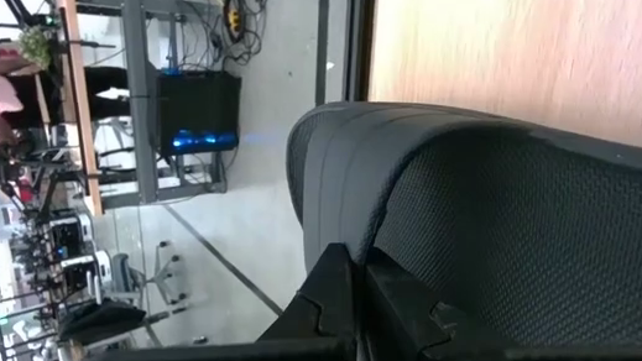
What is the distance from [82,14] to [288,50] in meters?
1.25

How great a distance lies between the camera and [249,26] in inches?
90.35

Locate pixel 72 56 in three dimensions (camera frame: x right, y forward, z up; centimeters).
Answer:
(-133.7, 214.9, 66.8)

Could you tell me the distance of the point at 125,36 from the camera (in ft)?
7.46

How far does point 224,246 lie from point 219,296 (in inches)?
19.73

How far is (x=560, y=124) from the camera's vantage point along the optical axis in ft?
0.46

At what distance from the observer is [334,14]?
172.0 centimetres

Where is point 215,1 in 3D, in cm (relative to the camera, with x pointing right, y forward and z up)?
(-64.7, 247.7, 109.8)

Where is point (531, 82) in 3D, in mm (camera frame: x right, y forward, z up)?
(77, 147, 36)

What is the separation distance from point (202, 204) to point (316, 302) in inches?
131.76

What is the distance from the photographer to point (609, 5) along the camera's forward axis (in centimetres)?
12.5

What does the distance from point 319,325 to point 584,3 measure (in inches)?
5.36

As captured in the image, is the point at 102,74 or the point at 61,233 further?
the point at 61,233

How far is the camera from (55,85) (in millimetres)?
2477

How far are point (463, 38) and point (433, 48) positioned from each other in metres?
0.02

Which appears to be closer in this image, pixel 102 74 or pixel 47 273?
pixel 102 74

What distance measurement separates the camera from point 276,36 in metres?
2.10

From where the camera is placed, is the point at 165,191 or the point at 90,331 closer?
the point at 165,191

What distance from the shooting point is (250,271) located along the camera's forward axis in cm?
276.3

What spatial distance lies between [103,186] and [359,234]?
2.84 metres

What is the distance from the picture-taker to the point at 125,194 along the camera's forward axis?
8.259 feet

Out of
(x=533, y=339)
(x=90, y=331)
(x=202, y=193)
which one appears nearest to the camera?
(x=533, y=339)

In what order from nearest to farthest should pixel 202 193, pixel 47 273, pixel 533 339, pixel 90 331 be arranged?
pixel 533 339
pixel 202 193
pixel 90 331
pixel 47 273
